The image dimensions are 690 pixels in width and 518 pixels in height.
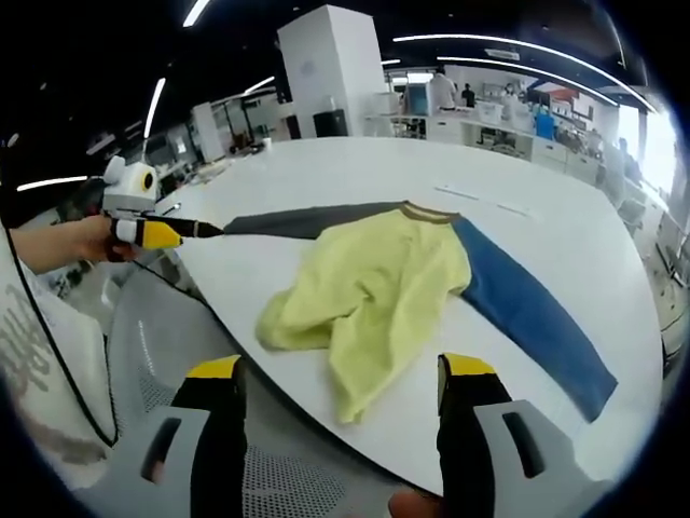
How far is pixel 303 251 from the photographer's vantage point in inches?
17.05

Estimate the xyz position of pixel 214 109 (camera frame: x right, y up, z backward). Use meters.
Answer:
(-3.342, 3.991, -4.374)

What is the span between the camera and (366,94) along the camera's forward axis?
2509mm

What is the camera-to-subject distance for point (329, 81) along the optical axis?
229.8 cm

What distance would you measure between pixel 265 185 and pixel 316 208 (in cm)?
36.1

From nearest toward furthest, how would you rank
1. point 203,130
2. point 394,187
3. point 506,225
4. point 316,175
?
point 506,225 → point 394,187 → point 316,175 → point 203,130

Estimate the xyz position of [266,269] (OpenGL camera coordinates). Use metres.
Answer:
(-0.138, -0.016, -0.412)

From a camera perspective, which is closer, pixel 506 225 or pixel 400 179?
pixel 506 225

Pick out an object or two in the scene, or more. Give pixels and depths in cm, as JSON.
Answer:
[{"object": "white table", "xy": [323, 172], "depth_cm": 78.3}, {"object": "shirt", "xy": [371, 291], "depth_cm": 31.8}]

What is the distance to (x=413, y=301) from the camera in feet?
0.918

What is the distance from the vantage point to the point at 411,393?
208mm

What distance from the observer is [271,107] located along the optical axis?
4689mm

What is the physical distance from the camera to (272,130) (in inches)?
187.56

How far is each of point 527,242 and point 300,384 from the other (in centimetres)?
46.9

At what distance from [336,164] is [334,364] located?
76.8cm

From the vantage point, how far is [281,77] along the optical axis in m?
2.636

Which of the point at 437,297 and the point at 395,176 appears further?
the point at 395,176

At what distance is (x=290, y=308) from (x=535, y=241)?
47.3cm
